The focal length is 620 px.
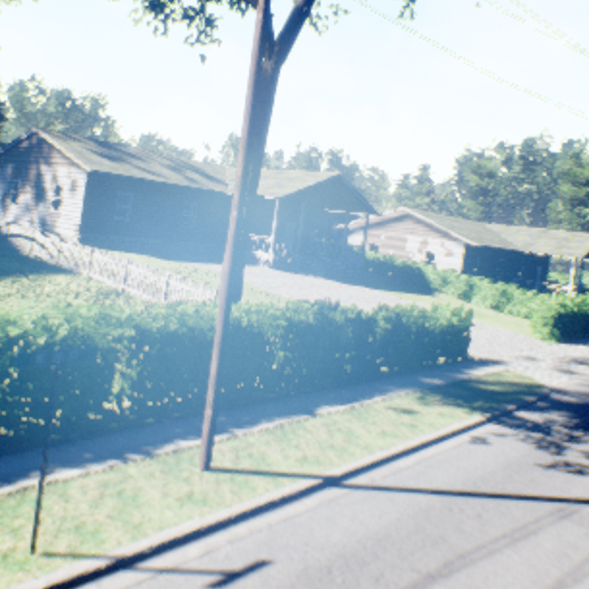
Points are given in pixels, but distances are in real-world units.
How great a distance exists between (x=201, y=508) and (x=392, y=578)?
262cm

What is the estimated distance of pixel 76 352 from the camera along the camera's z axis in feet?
23.3

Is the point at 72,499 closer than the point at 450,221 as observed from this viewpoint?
Yes

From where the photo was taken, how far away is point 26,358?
6.62 metres

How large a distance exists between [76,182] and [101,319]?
23570mm

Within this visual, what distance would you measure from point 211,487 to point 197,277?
18.7 metres

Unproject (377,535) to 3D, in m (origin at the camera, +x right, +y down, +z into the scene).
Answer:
(1.11, 3.25, 9.10)

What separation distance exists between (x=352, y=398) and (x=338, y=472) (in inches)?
190

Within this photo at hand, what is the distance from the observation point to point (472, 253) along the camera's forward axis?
4797 centimetres

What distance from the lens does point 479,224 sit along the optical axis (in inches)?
2308

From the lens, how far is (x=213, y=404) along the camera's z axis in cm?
993

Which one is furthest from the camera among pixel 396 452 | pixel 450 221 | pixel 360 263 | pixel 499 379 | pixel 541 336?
pixel 450 221

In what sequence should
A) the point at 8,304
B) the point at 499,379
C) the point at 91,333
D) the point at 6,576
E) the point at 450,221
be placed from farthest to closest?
the point at 450,221
the point at 499,379
the point at 8,304
the point at 91,333
the point at 6,576

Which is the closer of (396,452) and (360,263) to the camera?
(396,452)

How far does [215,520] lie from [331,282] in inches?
1124

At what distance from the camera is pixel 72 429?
11182 millimetres

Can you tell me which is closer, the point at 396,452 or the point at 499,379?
the point at 396,452

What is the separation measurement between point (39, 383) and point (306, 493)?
4557mm

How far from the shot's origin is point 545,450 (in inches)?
554

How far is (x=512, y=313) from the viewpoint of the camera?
4196 cm

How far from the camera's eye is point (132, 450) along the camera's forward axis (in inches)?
410

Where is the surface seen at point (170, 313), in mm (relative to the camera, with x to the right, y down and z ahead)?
(-2438, 312, 12044)

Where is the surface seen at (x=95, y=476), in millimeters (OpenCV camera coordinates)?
(-2933, 2582, 9288)
